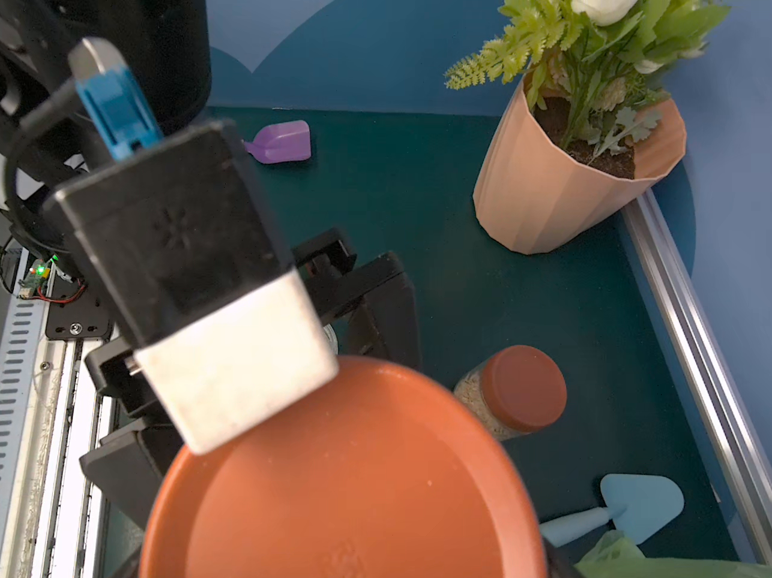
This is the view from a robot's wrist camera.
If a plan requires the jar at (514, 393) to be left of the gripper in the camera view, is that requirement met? No.
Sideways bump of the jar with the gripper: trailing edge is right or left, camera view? Left.
